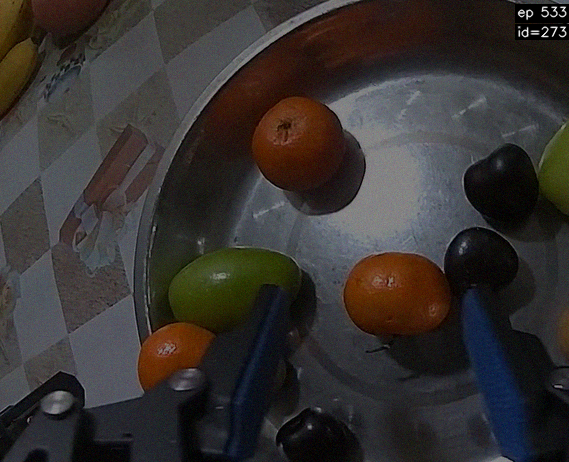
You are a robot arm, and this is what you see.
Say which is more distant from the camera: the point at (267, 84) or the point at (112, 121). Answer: The point at (112, 121) is farther.
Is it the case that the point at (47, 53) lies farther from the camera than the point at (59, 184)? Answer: yes
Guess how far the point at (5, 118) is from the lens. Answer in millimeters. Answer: 360 millimetres or so.
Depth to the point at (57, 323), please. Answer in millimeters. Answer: Maybe 263 millimetres.
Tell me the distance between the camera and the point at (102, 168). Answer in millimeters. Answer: Depth: 269 millimetres.
